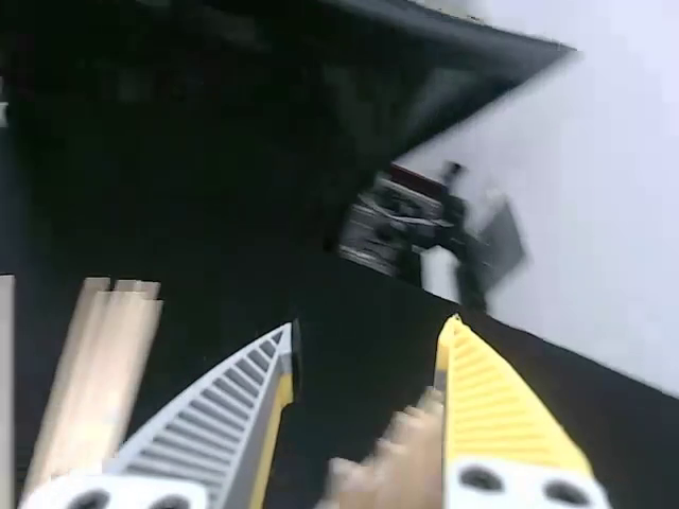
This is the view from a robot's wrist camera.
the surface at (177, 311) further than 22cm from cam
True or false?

True.

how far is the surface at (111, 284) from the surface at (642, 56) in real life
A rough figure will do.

Roughly 119cm.

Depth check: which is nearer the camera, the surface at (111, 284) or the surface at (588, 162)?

The surface at (111, 284).

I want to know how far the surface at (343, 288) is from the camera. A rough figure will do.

Roughly 46cm.

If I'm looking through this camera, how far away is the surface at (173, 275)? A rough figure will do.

Roughly 40cm.

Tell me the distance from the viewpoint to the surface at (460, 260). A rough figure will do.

Roughly 143cm.

